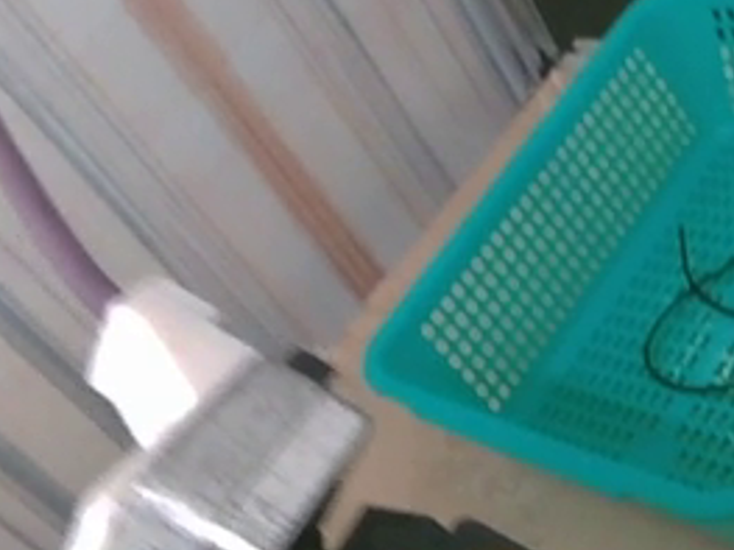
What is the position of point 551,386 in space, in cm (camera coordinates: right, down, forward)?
(11.4, 6.9, 68.5)

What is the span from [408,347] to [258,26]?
1.015 feet

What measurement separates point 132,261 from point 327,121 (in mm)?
197

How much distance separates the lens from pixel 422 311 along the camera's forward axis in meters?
0.647

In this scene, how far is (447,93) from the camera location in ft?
3.121

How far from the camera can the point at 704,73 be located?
74.5 centimetres

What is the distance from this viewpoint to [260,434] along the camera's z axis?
17.3 centimetres

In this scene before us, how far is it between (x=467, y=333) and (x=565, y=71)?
36.9 cm

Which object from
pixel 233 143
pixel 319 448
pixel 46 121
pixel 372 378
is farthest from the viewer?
pixel 233 143

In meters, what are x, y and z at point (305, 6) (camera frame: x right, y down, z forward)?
(-0.047, -0.206, 0.843)

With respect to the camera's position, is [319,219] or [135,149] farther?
[319,219]

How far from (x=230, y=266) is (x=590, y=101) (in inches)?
11.93

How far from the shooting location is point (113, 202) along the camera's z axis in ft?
2.543

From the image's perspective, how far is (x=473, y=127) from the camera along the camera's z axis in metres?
0.979

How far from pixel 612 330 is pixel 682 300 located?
0.046 m

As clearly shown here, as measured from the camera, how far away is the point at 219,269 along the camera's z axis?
842 mm

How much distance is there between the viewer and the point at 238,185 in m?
0.839

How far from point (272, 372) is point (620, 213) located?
58.1 centimetres

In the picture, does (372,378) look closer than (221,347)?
No

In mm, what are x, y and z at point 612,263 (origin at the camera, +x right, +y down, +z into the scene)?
(161, -7, 724)

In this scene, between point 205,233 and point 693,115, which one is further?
point 205,233

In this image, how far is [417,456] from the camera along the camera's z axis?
71.3 cm

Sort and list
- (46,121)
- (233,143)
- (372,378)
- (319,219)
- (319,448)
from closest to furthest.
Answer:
(319,448) < (372,378) < (46,121) < (233,143) < (319,219)
